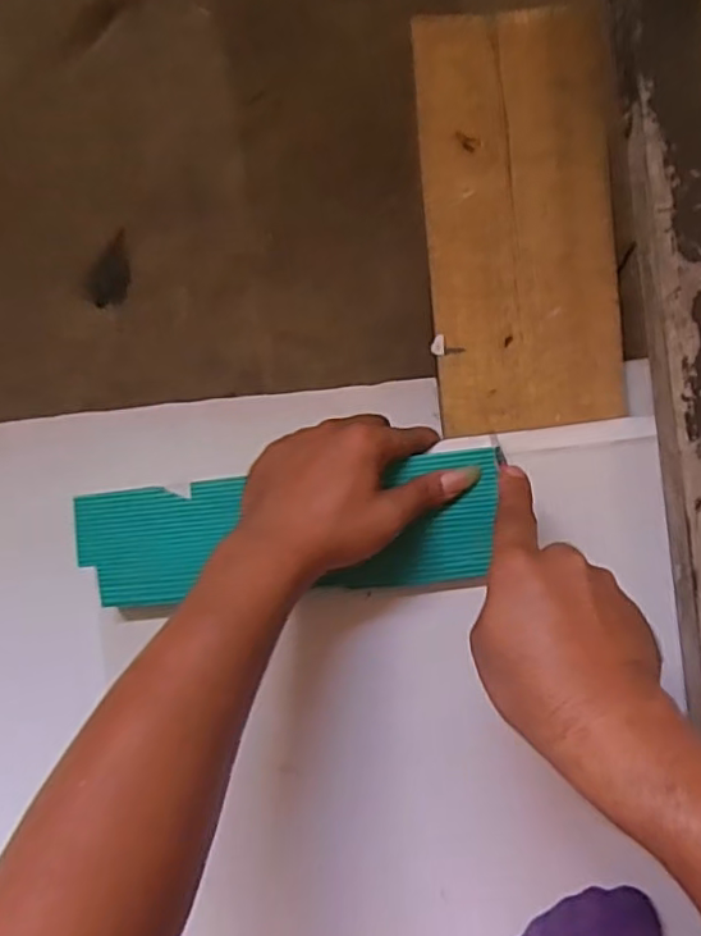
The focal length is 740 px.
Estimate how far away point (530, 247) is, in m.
0.507
